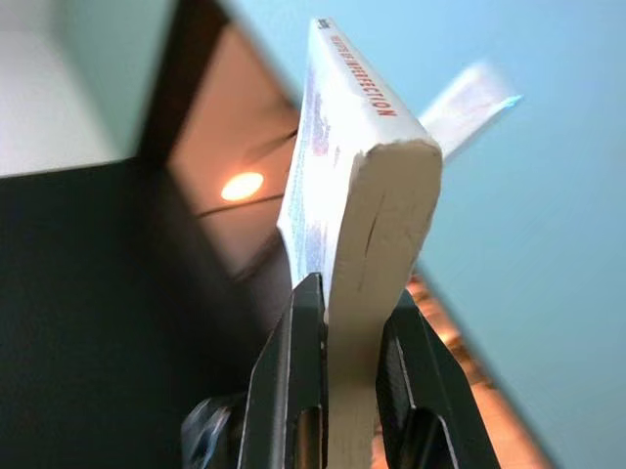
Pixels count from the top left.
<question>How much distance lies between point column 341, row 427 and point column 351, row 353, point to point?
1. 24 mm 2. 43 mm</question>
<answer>1.</answer>
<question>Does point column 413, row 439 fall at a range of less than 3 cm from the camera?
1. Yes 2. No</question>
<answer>2.</answer>
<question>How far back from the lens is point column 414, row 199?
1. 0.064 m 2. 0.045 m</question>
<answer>1.</answer>
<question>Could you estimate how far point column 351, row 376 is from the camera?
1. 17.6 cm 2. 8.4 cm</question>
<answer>2.</answer>
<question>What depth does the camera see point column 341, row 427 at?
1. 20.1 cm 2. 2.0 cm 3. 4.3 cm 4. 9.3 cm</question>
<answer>4.</answer>
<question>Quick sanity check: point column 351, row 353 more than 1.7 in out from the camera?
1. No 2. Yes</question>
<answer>2.</answer>
